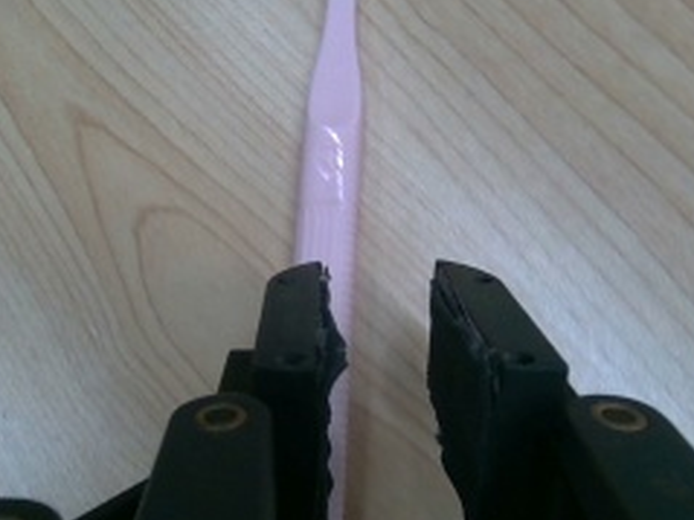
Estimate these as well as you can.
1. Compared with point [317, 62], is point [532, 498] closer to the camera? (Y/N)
Y
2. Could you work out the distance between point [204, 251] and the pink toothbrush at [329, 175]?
Just about 32 mm.
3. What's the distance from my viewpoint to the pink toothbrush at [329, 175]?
Roughly 139 mm.
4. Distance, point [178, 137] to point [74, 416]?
Straight line: 65 mm.
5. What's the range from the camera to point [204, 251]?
Somewhere near 137 mm.
